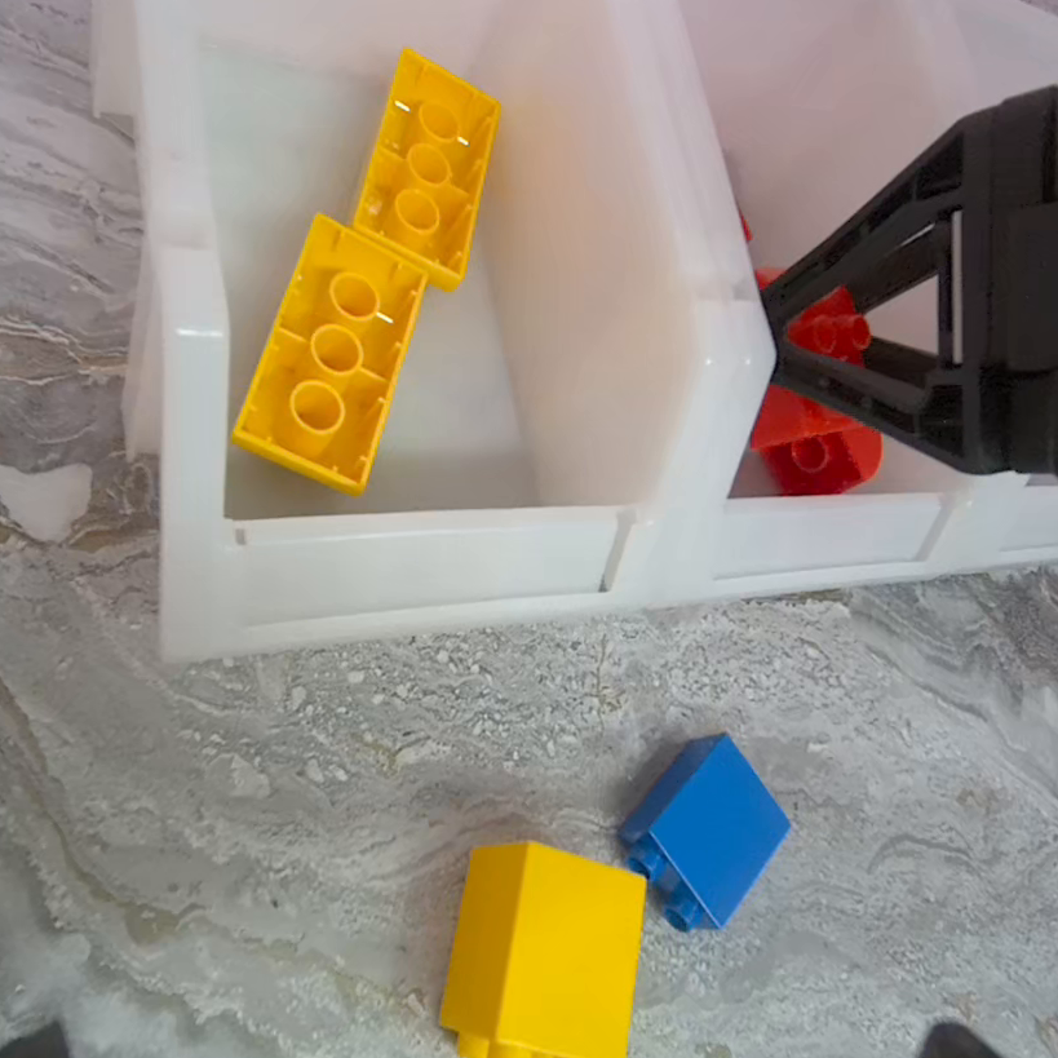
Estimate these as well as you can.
If this photo were rotated 180 degrees, would the yellow lego located at <540, 992> end up to the left or right of the blue lego located at <703, 836>? right
In a left-right mirrored copy of the photo, which side of the blue lego located at <703, 836> is the yellow lego located at <540, 992> on, left or right? right
